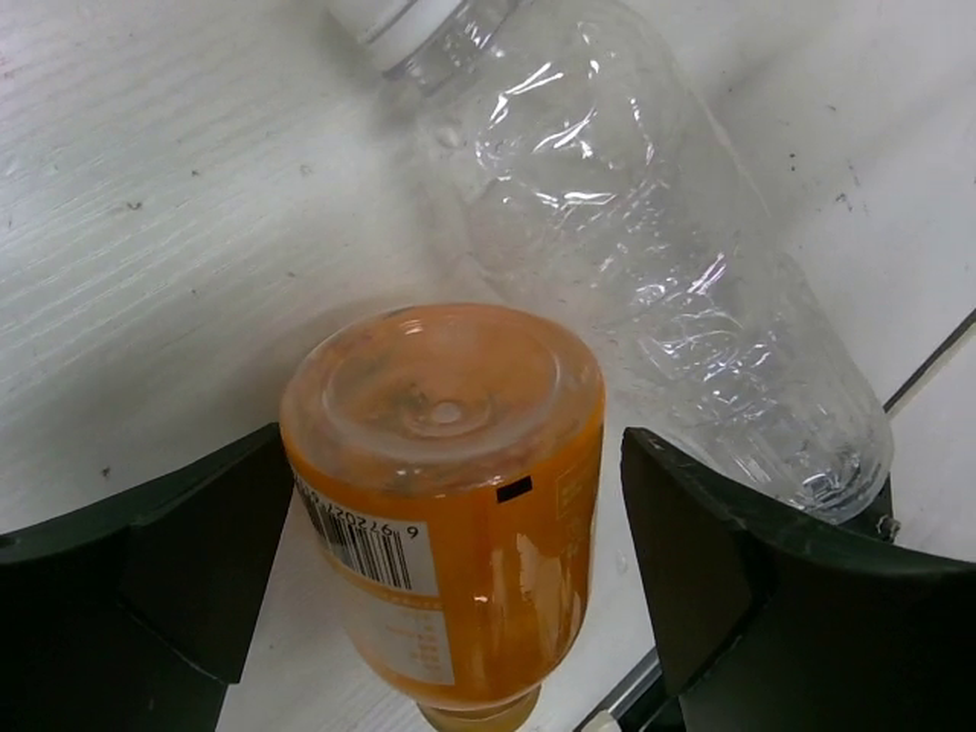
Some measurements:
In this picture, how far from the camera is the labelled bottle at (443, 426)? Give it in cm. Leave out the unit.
11.4
